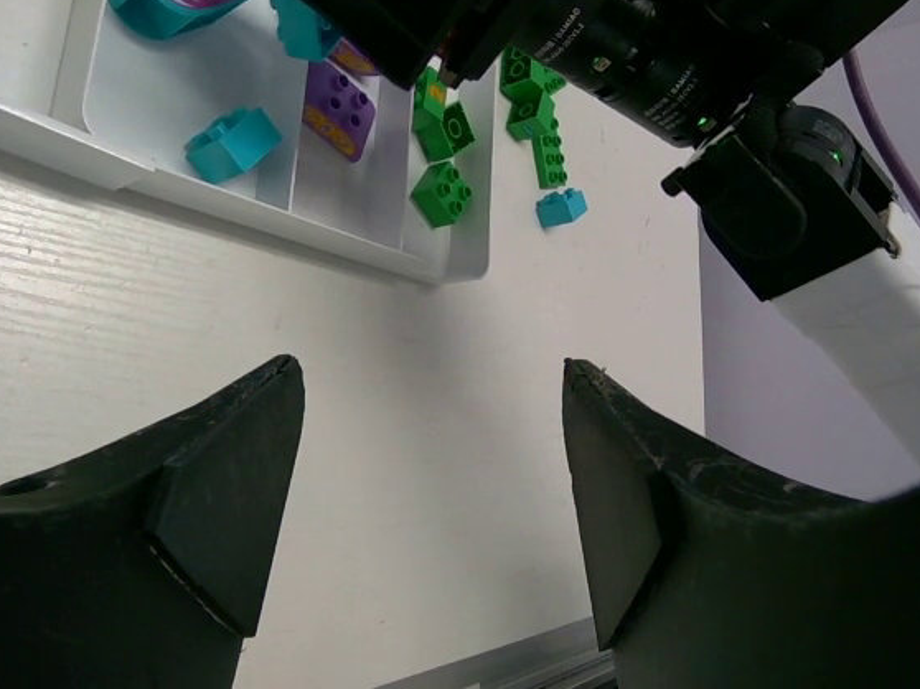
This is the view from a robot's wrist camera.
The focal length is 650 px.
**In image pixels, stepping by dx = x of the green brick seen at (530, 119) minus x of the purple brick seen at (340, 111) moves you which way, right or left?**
Right

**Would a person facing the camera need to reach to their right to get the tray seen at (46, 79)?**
Yes

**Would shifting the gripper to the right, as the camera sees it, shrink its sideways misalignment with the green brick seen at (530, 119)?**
Yes

